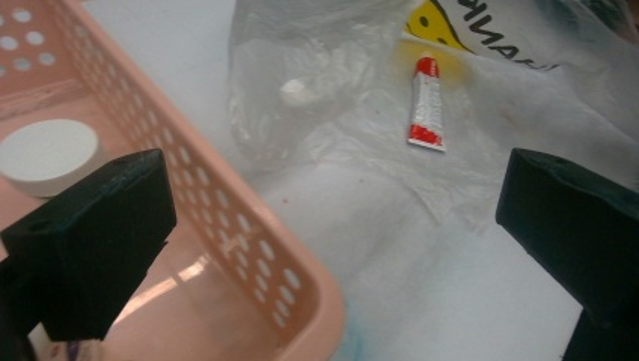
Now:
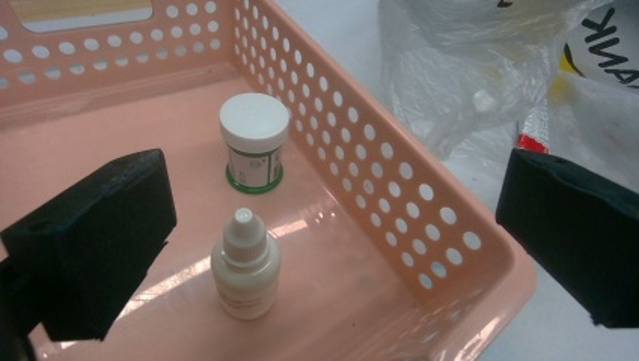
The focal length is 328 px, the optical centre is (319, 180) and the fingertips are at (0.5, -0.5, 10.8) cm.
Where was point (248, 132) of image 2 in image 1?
[33, 173]
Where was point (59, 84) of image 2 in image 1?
out of view
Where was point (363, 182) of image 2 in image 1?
[203, 212]
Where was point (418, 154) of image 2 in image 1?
[225, 180]
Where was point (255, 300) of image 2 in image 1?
out of view
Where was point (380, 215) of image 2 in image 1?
[225, 247]
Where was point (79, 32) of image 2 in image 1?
out of view
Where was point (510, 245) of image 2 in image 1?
[318, 284]
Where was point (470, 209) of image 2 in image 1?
[280, 244]
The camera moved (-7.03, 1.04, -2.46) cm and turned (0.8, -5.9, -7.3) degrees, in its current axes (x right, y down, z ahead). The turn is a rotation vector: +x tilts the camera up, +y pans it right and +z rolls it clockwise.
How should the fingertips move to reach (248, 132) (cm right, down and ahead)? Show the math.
Match in image 1: (33, 173)
Lens distortion: small
Corrected for the turn = (33, 173) rotated by (-0.8, 5.9, 7.3) degrees = (90, 147)
Parallax in x = 90 − 248 = -158 px
Pixels from centre = 90 − 319 = -229 px
Depth = (focal length × move right − pixels from centre × move ahead) ÷ parallax = (328 × (-7.03) − (-229) × (-2.46)) ÷ (-158) = (-2305.84 − 563.34) ÷ (-158) = -2869.18 ÷ (-158) = 18.2 cm
Right of the camera = (x − centre x) × depth ÷ focal length = (248 − 319) × 18.2 ÷ 328 = -3.9 cm
Down from the camera = (y − centre y) × depth ÷ focal length = (132 − 180) × 18.2 ÷ 328 = -2.7 cm
From the fingertips = (right, down, depth) − fingertips = (-3.9, -2.7, 18.2) − (0.5, -0.5, 10.8) = (-4.4, -2.2, 7.4) cm
Would the fingertips close on that exact spot? no
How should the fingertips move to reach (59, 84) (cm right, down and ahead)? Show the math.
Match in image 1: out of view, so can't triangulate
Depth ≈ 23.7 cm
Right of the camera ≈ -19.0 cm
Down from the camera ≈ -7.0 cm
From the fingertips = (right, down, depth) − fingertips = (-19.0, -7.0, 23.7) − (0.5, -0.5, 10.8) = (-19.5, -6.5, 12.9) cm
Would the fingertips close on that exact spot? no
